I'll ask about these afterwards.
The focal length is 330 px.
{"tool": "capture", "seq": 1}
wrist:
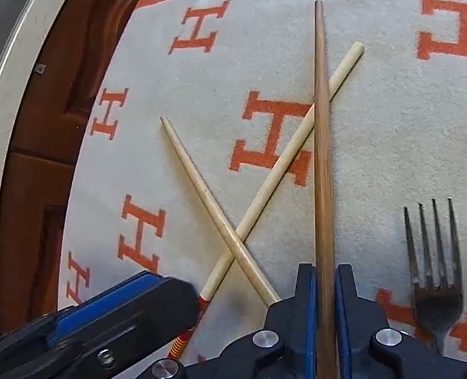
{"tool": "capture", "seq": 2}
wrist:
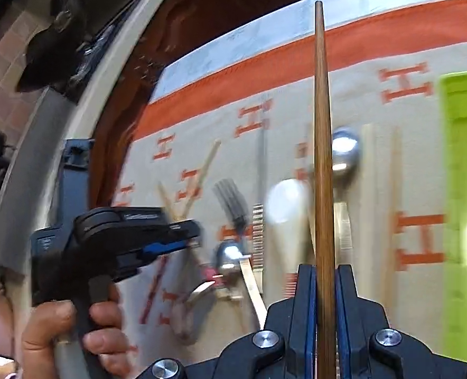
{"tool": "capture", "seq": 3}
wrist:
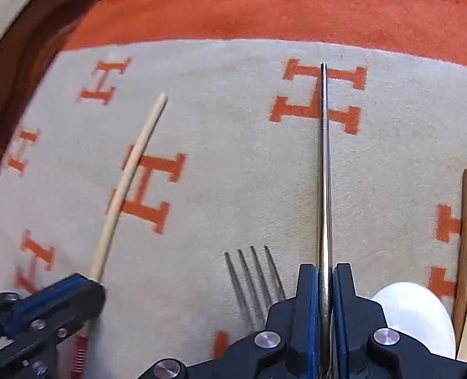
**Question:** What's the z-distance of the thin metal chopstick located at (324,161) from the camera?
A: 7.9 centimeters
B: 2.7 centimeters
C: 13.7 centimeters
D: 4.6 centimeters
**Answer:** C: 13.7 centimeters

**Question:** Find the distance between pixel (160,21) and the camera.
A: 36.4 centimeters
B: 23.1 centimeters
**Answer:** B: 23.1 centimeters

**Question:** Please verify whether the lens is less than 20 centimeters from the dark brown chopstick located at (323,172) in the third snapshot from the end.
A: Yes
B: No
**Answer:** A: Yes

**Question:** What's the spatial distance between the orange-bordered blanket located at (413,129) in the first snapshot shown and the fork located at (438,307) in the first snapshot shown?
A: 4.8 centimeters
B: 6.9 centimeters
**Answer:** B: 6.9 centimeters

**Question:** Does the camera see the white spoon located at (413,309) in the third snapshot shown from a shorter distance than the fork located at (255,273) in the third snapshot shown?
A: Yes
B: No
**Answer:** A: Yes

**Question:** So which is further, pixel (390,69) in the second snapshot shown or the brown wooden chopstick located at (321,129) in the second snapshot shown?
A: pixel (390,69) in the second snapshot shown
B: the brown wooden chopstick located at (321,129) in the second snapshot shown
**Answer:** A: pixel (390,69) in the second snapshot shown

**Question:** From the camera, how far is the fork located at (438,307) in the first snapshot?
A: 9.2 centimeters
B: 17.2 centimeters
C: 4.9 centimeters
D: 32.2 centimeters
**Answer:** A: 9.2 centimeters

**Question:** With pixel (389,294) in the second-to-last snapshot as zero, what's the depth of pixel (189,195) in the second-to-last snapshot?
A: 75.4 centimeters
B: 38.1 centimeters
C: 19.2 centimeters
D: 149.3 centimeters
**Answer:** C: 19.2 centimeters

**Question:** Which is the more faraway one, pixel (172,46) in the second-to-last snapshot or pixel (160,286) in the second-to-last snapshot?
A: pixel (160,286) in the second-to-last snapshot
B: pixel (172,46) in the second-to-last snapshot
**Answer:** B: pixel (172,46) in the second-to-last snapshot

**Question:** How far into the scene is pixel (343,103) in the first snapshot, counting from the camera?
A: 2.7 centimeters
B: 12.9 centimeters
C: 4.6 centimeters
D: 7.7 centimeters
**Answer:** B: 12.9 centimeters

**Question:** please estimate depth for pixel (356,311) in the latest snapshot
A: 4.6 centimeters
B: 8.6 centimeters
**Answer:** B: 8.6 centimeters

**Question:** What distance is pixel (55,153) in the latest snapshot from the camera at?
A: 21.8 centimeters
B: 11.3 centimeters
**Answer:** A: 21.8 centimeters

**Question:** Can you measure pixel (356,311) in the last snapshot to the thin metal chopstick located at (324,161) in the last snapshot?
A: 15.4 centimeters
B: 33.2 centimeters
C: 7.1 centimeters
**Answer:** C: 7.1 centimeters

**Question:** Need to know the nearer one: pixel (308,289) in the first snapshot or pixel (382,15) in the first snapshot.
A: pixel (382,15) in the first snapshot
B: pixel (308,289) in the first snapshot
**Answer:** B: pixel (308,289) in the first snapshot

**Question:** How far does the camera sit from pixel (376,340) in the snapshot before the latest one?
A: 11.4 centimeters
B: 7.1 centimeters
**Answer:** B: 7.1 centimeters

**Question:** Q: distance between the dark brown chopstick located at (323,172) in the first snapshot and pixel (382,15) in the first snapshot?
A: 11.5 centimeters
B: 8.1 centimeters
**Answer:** B: 8.1 centimeters

